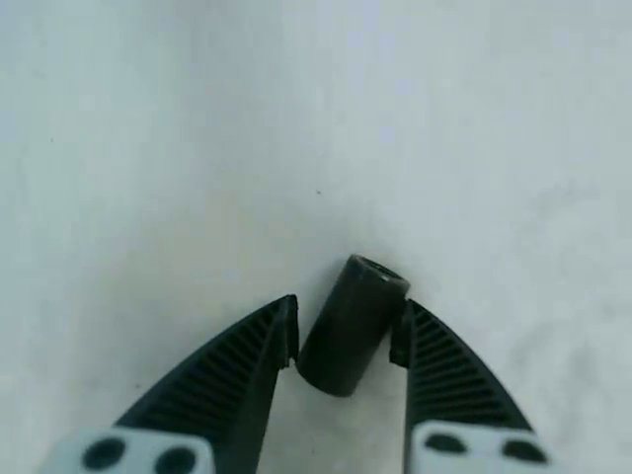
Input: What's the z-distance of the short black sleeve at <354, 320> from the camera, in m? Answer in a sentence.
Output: Seen from the camera, the short black sleeve at <354, 320> lies at a depth of 0.120 metres.
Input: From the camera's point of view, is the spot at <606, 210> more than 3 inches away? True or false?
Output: True.
